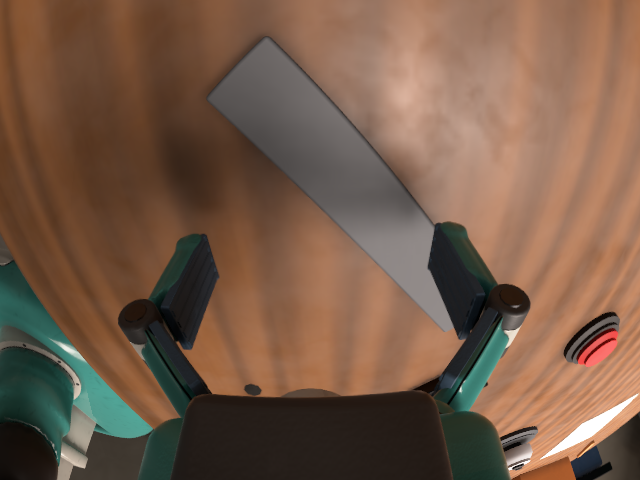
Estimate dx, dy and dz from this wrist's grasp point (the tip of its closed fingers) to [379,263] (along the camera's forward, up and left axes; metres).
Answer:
(0.044, -0.009, -0.034)

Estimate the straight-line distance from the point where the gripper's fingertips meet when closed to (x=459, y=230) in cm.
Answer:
5.9

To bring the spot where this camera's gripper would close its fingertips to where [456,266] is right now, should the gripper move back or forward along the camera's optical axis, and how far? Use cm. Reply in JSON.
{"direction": "back", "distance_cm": 2.9}

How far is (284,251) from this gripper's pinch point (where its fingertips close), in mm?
53

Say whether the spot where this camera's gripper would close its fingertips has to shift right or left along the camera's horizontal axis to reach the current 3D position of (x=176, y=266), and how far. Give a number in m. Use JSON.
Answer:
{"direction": "left", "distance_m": 0.054}

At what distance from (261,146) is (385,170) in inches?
2.34

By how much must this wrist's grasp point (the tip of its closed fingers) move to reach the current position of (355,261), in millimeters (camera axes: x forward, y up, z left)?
(53, -9, -21)

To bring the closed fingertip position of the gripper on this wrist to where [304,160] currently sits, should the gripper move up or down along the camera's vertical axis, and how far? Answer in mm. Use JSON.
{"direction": "up", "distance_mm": 41}

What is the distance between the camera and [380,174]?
14.9 cm

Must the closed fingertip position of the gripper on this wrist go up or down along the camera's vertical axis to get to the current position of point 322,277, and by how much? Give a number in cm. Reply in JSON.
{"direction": "down", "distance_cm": 1.9}

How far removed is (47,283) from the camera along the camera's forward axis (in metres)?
0.207

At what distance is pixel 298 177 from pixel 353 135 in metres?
0.033

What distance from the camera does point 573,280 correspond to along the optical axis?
20.5 cm

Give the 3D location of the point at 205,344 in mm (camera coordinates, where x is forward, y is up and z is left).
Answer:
(241, -86, 94)

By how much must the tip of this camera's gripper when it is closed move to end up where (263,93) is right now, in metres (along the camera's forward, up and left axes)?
(-0.010, 0.068, 0.025)

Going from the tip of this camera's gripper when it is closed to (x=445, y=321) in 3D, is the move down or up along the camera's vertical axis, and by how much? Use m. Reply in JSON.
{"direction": "down", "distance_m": 0.054}

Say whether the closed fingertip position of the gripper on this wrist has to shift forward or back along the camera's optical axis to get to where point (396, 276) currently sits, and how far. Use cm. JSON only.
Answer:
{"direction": "forward", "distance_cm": 5.0}

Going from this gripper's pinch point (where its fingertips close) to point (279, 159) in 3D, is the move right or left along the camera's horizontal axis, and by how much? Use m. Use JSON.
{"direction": "left", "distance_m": 0.019}

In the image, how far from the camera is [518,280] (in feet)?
0.662

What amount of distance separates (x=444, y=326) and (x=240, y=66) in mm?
209
